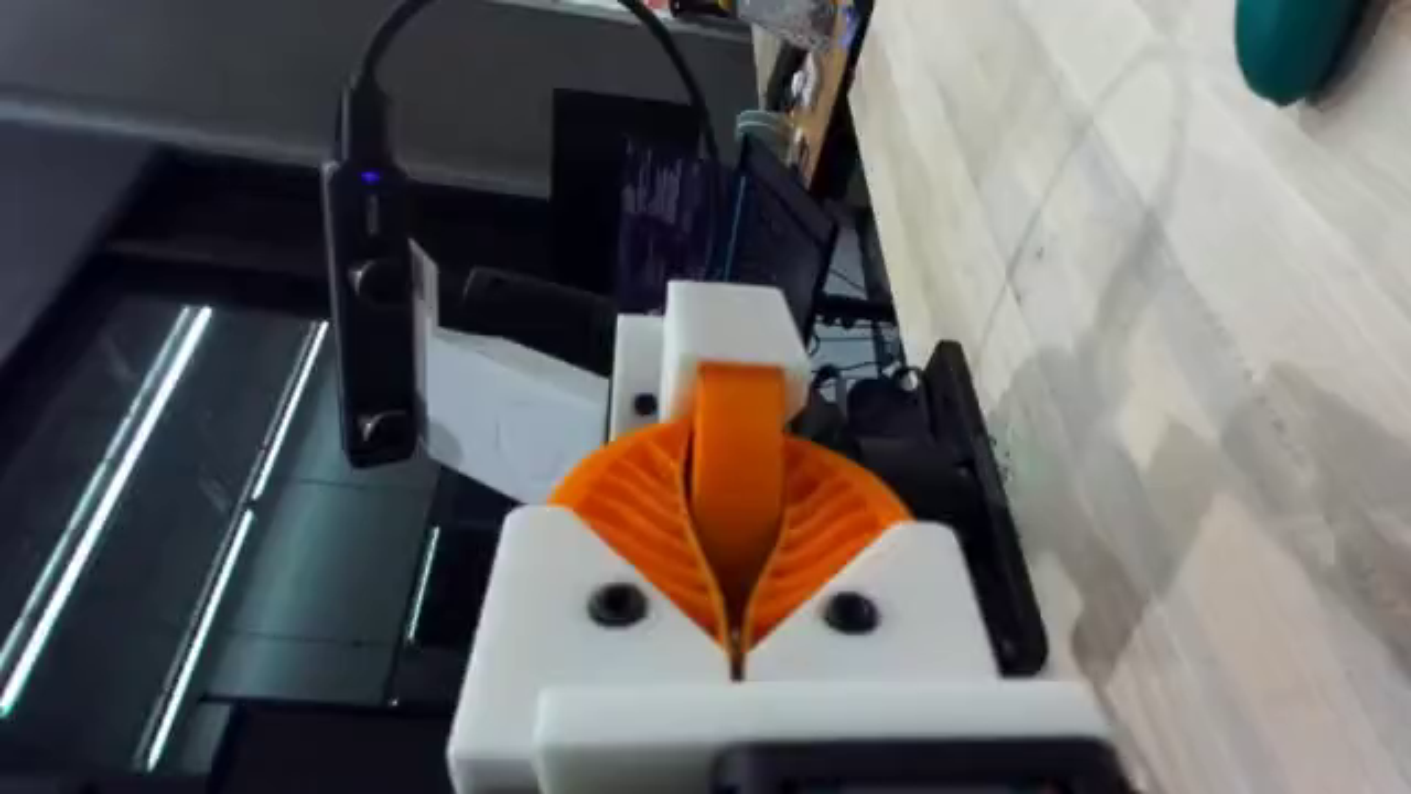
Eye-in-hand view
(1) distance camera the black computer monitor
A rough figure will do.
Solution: The camera is separated from the black computer monitor by 102 cm.
